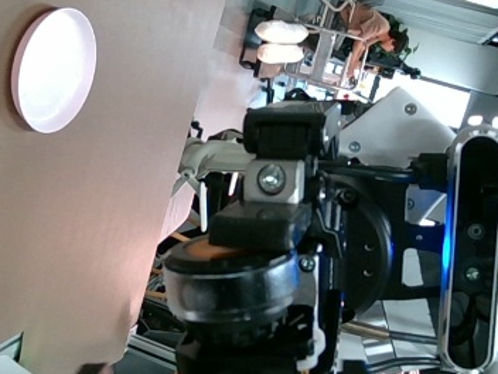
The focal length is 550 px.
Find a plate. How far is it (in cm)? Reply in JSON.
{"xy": [54, 63], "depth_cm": 81.5}
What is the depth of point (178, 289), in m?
0.183
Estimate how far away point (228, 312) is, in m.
0.177
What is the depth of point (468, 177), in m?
0.270
